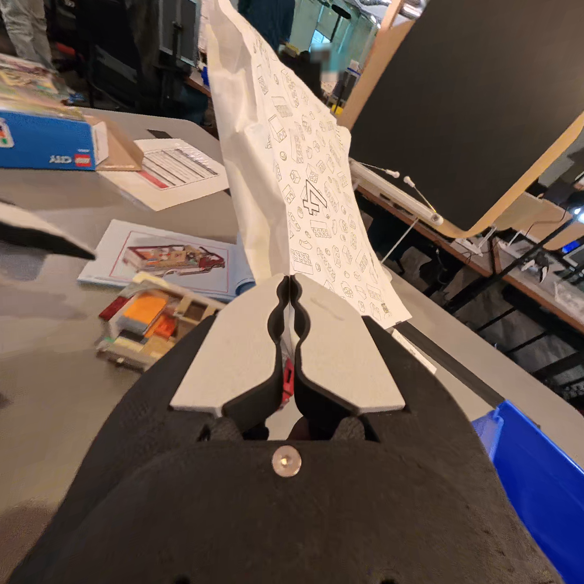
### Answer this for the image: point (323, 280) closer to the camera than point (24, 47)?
Yes

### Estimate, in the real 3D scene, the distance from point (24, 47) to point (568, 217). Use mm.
A string stretched from point (24, 47) to point (568, 217) would measure 4320mm.

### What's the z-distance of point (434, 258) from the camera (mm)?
From the viewpoint of this photo, point (434, 258) is 1534mm away.

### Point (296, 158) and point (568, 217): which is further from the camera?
Comparing point (296, 158) with point (568, 217), the object at greater depth is point (568, 217).

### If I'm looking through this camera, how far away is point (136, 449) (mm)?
Along the camera's viewing axis, point (136, 449) is 56mm out.

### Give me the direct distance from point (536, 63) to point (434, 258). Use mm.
The estimated distance from point (434, 258) to point (536, 63) is 1291mm.

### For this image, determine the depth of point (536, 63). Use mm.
The camera sees point (536, 63) at a depth of 363mm.

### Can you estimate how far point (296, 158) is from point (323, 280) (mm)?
Measured point to point, point (323, 280) and point (296, 158) are 85mm apart.

